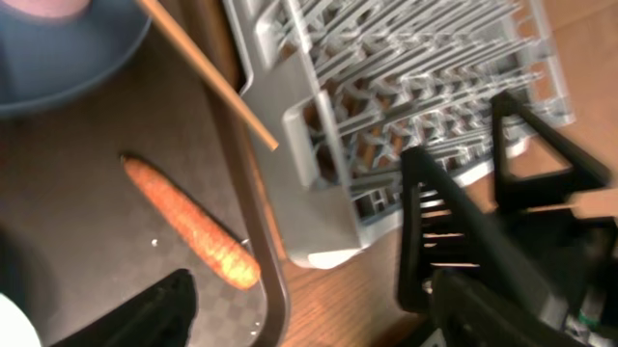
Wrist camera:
[INFO] true width of the carrot: 2cm
[INFO] object length the carrot: 13cm
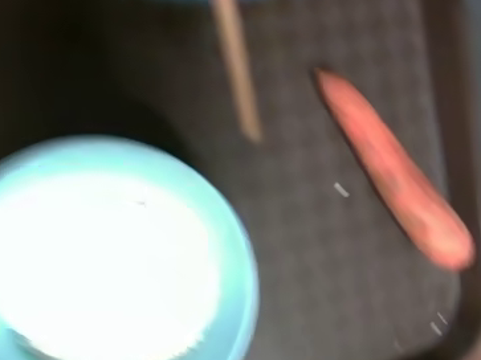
[INFO] object length the small orange carrot at pixel (x=429, y=221): 13cm
